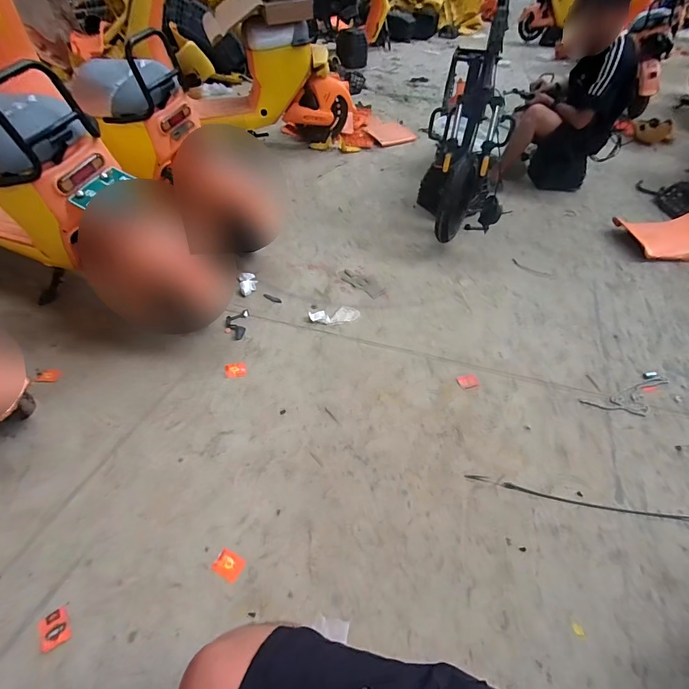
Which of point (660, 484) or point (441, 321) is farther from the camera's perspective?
point (441, 321)

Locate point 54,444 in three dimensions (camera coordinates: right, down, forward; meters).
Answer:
(-0.828, 0.284, 1.037)

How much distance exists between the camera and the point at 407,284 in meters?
1.58

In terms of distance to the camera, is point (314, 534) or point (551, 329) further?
point (551, 329)

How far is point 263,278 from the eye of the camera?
1.57m

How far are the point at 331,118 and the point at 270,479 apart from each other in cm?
230.0

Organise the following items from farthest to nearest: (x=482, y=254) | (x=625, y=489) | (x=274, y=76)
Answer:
(x=274, y=76) → (x=482, y=254) → (x=625, y=489)

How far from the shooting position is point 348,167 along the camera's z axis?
2312mm

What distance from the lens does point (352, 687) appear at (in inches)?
13.28

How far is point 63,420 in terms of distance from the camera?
1.09m

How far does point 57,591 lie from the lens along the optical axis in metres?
0.80

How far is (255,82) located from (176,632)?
8.505 ft

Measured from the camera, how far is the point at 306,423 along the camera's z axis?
1122 mm

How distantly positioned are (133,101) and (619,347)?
74.72 inches

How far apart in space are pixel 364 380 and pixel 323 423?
0.701 feet

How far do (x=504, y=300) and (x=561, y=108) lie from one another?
1.09m

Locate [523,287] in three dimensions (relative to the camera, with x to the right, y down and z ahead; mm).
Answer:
(787, -250, 1596)

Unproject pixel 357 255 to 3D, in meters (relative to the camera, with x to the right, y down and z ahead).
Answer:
(0.060, -0.419, 1.704)

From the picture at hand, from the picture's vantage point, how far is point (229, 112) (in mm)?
2229

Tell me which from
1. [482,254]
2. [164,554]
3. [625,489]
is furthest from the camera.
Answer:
[482,254]

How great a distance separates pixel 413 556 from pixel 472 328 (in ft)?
2.79

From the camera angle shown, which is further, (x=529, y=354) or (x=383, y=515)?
(x=529, y=354)

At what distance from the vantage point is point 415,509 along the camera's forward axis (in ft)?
3.19
